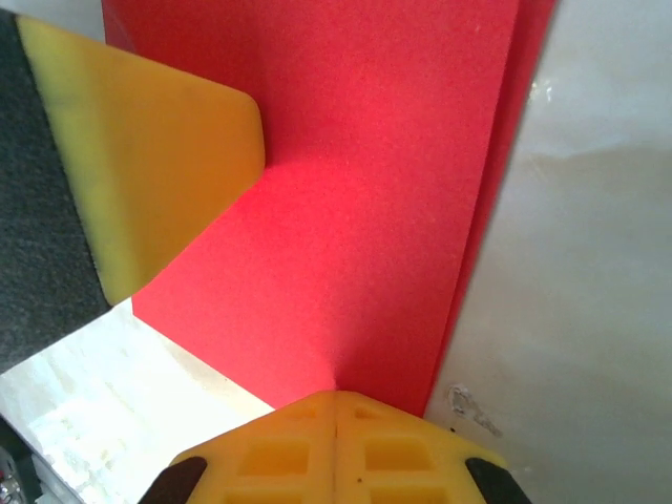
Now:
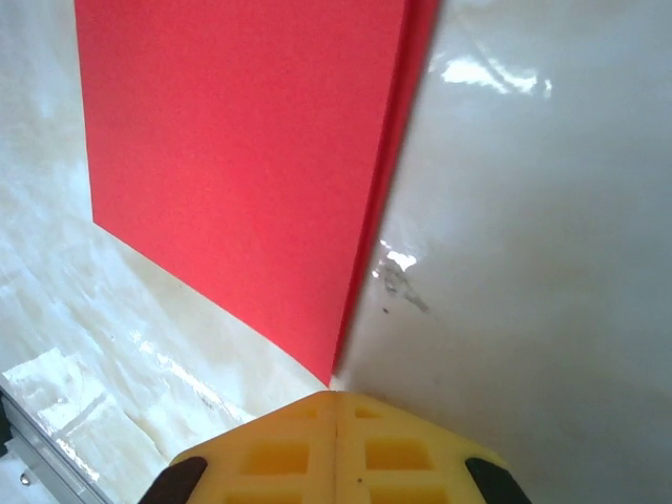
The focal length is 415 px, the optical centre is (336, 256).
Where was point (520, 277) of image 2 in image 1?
[605, 416]
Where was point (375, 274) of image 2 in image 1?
[442, 391]
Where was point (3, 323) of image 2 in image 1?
[35, 389]
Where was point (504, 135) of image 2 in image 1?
[587, 281]
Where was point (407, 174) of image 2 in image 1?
[478, 306]
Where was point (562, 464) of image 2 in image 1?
out of view
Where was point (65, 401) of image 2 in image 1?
[99, 469]
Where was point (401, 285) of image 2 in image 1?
[470, 408]
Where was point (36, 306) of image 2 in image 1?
[70, 377]
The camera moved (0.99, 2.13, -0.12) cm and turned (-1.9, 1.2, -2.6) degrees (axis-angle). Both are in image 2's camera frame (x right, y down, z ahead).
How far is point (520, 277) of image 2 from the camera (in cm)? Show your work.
In image 1: (605, 416)
Lens distortion: small
Without the rotation = (605, 416) rotated by (1.9, -1.2, 2.6) degrees = (583, 410)
Parallax in y = 410 - 277 = 133 px
Pixels from centre = 410 - 256 = 154 px
Depth = (focal length * move down - pixels from centre * move ahead) / parallax = (415 * 2.13 - 154 * (-0.12)) / 133 = (883.95 - (-18.48)) / 133 = 902.43 / 133 = 6.8 cm
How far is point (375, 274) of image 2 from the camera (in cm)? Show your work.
In image 1: (442, 391)
Lens distortion: small
Without the rotation = (442, 391) rotated by (1.9, -1.2, 2.6) degrees = (426, 380)
Parallax in y = 380 - 274 = 106 px
Pixels from centre = 380 - 256 = 124 px
Depth = (focal length * move down - pixels from centre * move ahead) / parallax = (415 * 2.13 - 124 * (-0.12)) / 106 = (883.95 - (-14.88)) / 106 = 898.83 / 106 = 8.5 cm
